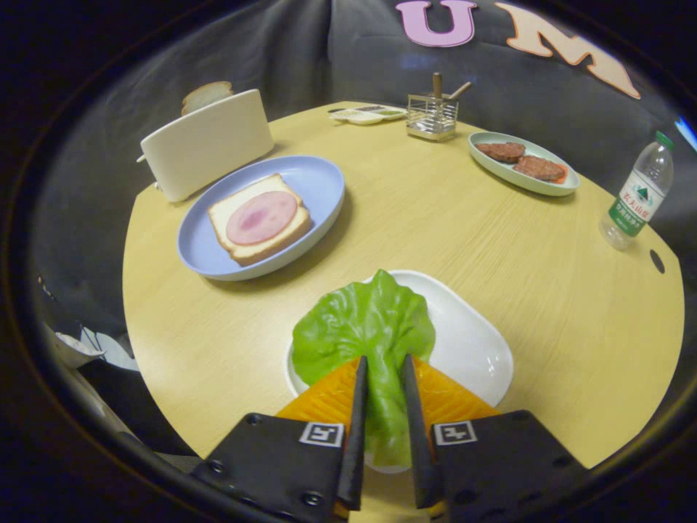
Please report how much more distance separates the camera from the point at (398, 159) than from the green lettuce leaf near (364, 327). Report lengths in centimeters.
19 cm
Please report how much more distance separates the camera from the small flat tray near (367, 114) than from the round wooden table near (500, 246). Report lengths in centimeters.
27 cm
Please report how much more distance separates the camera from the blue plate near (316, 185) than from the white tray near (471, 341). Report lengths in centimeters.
14 cm
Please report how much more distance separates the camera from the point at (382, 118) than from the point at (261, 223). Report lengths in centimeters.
21 cm
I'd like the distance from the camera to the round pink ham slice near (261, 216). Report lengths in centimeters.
25 cm
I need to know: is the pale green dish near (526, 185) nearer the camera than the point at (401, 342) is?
no
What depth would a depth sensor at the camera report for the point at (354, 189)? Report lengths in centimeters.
30 cm
